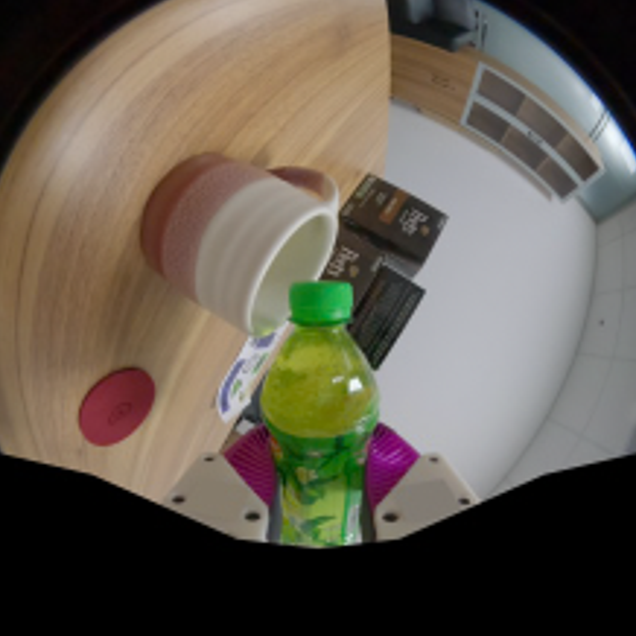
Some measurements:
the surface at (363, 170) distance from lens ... 33.3 cm.
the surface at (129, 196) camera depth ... 8.5 cm.
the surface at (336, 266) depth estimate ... 34.0 cm.
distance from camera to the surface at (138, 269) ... 11.7 cm.
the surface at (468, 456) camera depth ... 139.3 cm.
